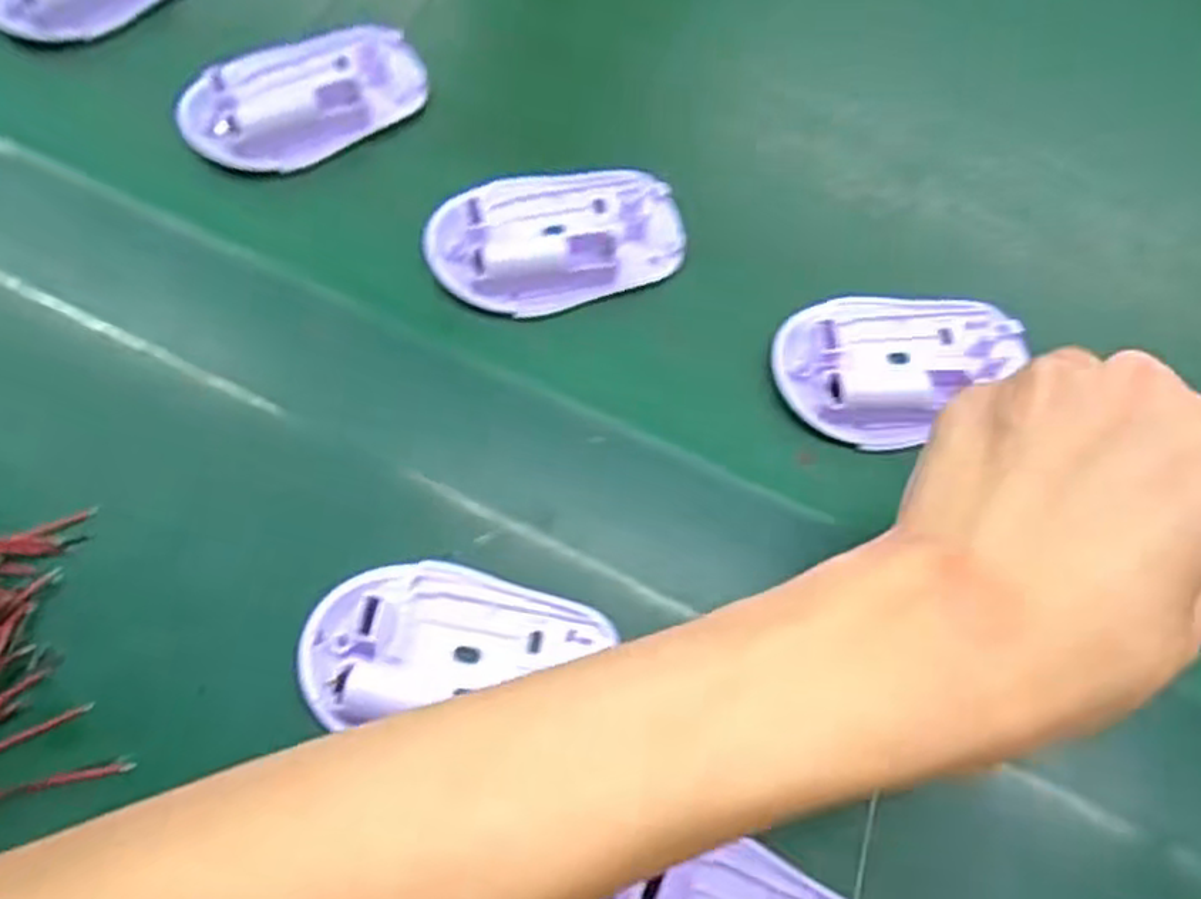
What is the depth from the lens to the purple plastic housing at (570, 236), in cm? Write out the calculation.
Opposite edges: (427, 267), (678, 206)
Actual size across the line of sight ≈ 10.0 cm
Size in the image = √((678 - 427)² + (267 - 206)²) = 258 px
Focal length ≈ 950 px
Distance from the camera = focal length × actual size / size in the image = 950 × 10.0 / 258 = 36.8 cm
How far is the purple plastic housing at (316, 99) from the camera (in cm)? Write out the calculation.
Opposite edges: (182, 138), (425, 66)
Actual size across the line of sight ≈ 10.4 cm
Size in the image = √((425 - 182)² + (138 - 66)²) = 253 px
Distance from the camera = focal length × actual size / size in the image = 950 × 10.4 / 253 = 39.1 cm
